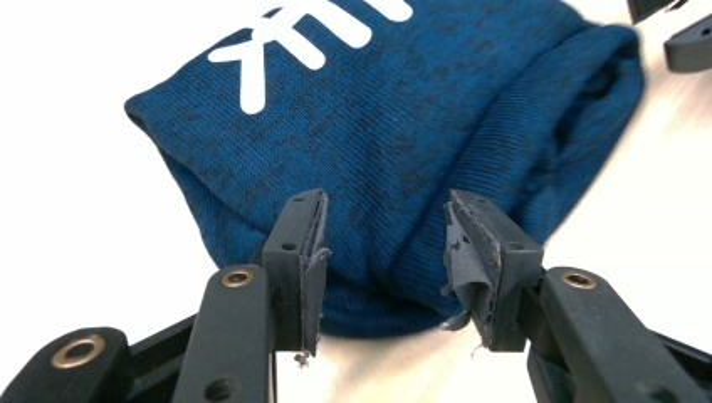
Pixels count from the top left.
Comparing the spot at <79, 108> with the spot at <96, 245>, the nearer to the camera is the spot at <96, 245>.
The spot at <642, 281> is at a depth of 0.14 m.
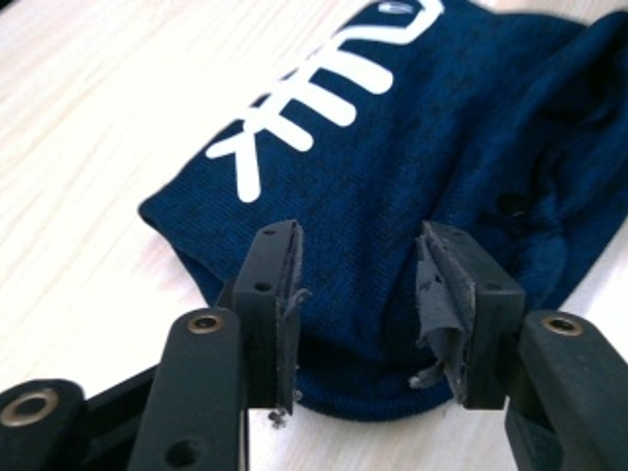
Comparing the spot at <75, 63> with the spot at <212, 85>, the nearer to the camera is the spot at <212, 85>.
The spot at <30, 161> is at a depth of 0.28 m.
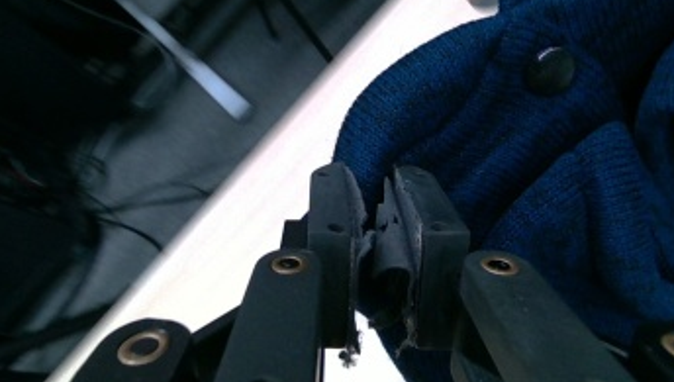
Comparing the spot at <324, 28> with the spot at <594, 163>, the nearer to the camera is the spot at <594, 163>.
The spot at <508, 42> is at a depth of 0.10 m.
